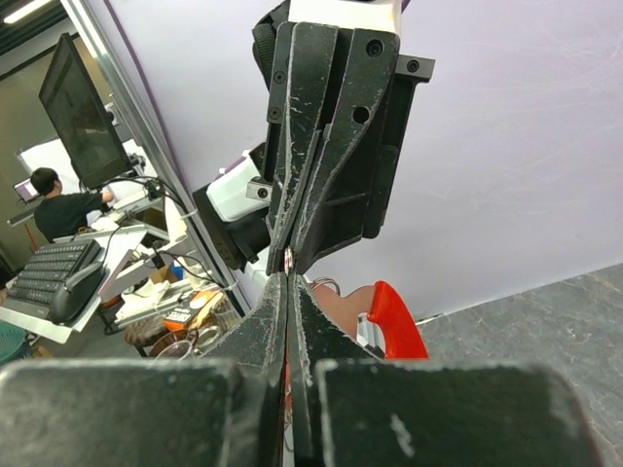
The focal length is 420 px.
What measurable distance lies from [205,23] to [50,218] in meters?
3.03

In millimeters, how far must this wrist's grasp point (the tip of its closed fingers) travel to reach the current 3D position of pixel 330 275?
720

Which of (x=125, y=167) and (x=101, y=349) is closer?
(x=125, y=167)

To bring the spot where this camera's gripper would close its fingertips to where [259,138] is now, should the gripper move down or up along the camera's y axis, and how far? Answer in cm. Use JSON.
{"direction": "up", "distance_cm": 18.9}

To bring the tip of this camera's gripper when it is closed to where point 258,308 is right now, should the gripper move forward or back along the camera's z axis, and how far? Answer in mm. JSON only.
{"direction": "back", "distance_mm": 39}

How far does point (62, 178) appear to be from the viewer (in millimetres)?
3479

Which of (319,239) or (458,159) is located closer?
(319,239)

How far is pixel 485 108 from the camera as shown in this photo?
2.344 feet

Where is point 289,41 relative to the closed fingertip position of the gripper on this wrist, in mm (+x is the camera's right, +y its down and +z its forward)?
(-2, -114, 59)

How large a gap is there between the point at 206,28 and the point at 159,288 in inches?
38.65

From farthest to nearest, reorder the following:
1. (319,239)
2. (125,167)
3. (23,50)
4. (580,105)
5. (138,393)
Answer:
(23,50) → (580,105) → (125,167) → (319,239) → (138,393)

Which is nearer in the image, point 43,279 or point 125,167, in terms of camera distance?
point 125,167

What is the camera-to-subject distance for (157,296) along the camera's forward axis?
55.01 inches

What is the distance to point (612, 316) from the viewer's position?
646 millimetres

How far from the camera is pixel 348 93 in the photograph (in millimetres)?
189

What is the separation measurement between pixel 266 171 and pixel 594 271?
73.2cm

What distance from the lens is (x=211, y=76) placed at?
0.72m

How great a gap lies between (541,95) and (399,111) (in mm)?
607

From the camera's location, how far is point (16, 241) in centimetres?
518.4

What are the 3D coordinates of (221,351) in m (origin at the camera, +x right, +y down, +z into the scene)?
(-0.018, 0.024, 0.083)

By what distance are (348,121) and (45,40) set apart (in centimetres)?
570.4

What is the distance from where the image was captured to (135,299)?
1425 mm

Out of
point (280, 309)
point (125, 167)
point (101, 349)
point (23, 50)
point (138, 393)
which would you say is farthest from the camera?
point (23, 50)

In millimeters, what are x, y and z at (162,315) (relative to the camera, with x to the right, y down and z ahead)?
(-482, 265, 1330)

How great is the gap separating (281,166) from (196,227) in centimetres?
63.0

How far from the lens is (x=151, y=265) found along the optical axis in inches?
31.41

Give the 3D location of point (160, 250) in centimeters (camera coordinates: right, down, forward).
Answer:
(-29.6, 3.3, 80.7)
